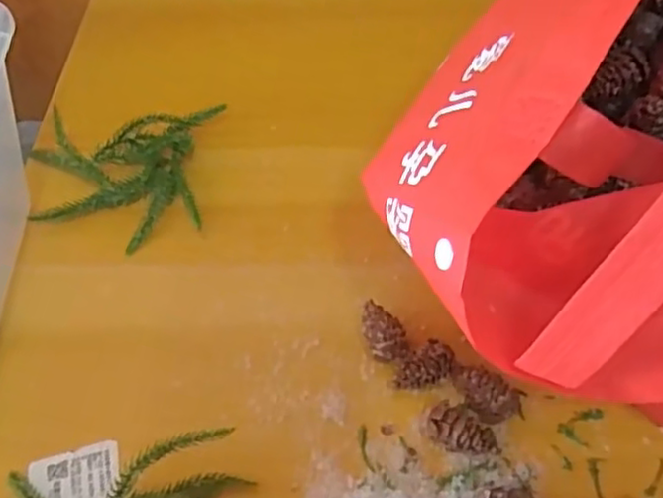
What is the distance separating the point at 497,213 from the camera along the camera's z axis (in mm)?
265

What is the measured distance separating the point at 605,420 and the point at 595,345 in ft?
0.427

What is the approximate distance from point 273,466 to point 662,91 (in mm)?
277

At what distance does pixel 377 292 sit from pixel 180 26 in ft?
0.995

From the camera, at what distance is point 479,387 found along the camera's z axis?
0.345 meters

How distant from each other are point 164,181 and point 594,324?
0.306 m

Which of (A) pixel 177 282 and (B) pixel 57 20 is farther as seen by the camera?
(B) pixel 57 20

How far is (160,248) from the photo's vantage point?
17.07 inches

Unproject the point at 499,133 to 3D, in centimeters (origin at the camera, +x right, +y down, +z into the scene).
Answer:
(6.3, -4.3, 25.4)

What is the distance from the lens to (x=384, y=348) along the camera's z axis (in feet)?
1.189

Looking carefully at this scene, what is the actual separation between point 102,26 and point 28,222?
19.9cm

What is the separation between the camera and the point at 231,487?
0.344m

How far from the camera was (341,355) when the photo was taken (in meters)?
0.380

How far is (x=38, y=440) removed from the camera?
1.222 feet

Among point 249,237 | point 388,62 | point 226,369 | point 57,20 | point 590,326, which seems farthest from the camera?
point 57,20

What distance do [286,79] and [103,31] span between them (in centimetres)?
16.4

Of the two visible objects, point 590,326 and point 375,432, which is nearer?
point 590,326

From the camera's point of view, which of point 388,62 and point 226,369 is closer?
point 226,369

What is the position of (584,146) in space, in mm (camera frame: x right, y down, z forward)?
(89, -36, 238)

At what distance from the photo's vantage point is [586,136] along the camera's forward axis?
9.33 inches

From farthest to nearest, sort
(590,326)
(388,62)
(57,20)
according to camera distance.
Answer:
(57,20)
(388,62)
(590,326)

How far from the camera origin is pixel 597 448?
341mm

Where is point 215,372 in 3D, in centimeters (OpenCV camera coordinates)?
(-6.6, 7.0, 38.2)
